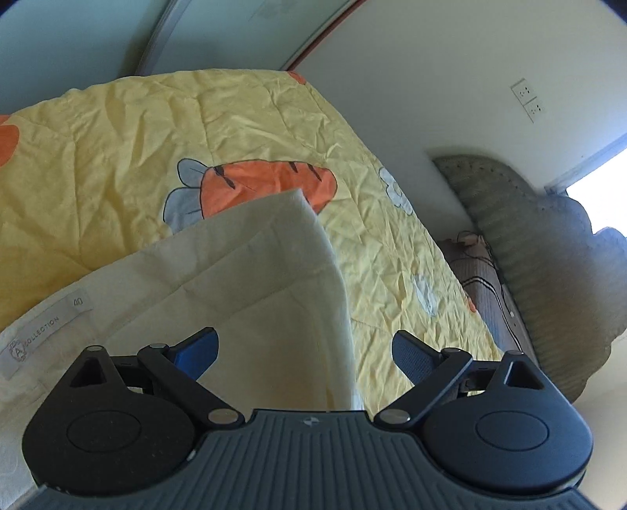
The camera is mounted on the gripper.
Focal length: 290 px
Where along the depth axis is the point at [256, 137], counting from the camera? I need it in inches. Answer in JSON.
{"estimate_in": 11}

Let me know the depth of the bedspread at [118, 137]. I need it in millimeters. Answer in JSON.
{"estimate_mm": 171}

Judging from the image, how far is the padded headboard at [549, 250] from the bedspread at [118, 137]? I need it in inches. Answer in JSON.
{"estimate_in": 59}

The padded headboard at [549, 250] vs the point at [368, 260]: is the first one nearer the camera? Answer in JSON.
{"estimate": false}

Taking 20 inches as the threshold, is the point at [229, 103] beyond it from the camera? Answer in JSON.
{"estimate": false}

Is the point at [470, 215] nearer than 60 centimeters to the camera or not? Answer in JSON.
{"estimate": false}

